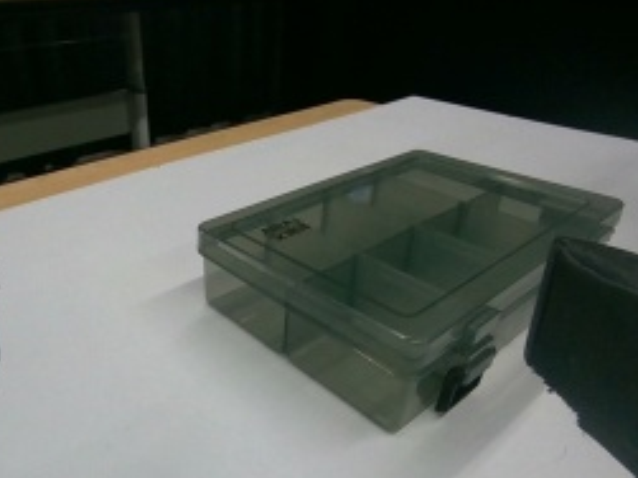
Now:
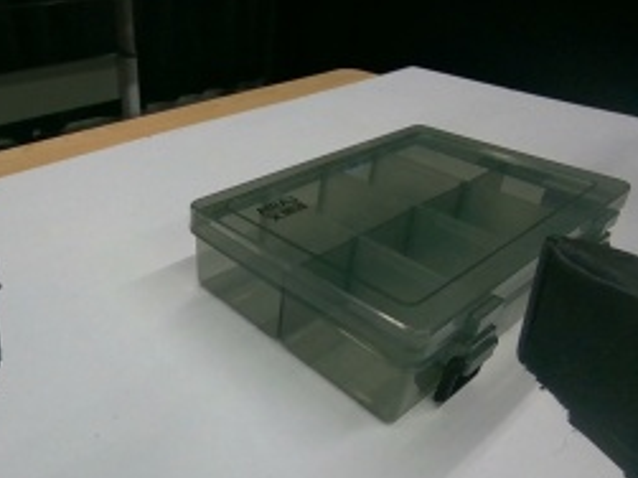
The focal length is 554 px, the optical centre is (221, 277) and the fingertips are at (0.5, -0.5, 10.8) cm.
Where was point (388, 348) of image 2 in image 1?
[390, 359]
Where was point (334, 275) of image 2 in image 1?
[336, 291]
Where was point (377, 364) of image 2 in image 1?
[381, 376]
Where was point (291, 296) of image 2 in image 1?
[296, 312]
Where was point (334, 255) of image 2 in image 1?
[336, 272]
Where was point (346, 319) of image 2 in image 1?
[350, 332]
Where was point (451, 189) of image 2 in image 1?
[449, 209]
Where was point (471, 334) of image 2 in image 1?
[468, 344]
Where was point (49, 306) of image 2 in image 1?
[62, 326]
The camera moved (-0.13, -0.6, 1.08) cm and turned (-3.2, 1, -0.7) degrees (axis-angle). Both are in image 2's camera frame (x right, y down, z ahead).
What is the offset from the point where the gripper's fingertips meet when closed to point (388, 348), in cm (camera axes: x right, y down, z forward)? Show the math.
In image 1: (390, 359)
Lens distortion: small
With the camera's turn undone = (390, 359) rotated by (3.2, -1, 0.7) degrees = (378, 329)
Shift in y = 329 − 348 = -19 px
Pixels from centre = 329 − 277 = 52 px
Depth = (focal length × move down − pixels from centre × move ahead) / shift = (554 × (-0.6) − 52 × 1.08) / (-19) = (-332.4 − 56.16) / (-19) = -388.56 / (-19) = 20.5 cm
Right of the camera = (x − centre x) × depth / focal length = (388 − 221) × 20.5 / 554 = 6.2 cm
Down from the camera = (y − centre y) × depth / focal length = (348 − 277) × 20.5 / 554 = 2.6 cm
Offset = (right, down, depth) − fingertips = (6.2, 2.6, 20.5) − (0.5, -0.5, 10.8) = (5.7, 3.1, 9.7) cm
Between the fingers? no
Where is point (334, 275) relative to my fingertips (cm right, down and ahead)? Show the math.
In image 1: (336, 291)
Lens distortion: small
With the camera's turn undone = (336, 291) rotated by (3.2, -1, 0.7) degrees = (326, 261)
Shift in y = 261 − 275 = -14 px
Pixels from centre = 261 − 277 = -16 px
Depth = (focal length × move down − pixels from centre × move ahead) / shift = (554 × (-0.6) − (-16) × 1.08) / (-14) = (-332.4 − (-17.28)) / (-14) = -315.12 / (-14) = 22.5 cm
Right of the camera = (x − centre x) × depth / focal length = (334 − 221) × 22.5 / 554 = 4.6 cm
Down from the camera = (y − centre y) × depth / focal length = (275 − 277) × 22.5 / 554 = -0.1 cm
Offset = (right, down, depth) − fingertips = (4.6, -0.1, 22.5) − (0.5, -0.5, 10.8) = (4.1, 0.4, 11.7) cm
Between the fingers? no
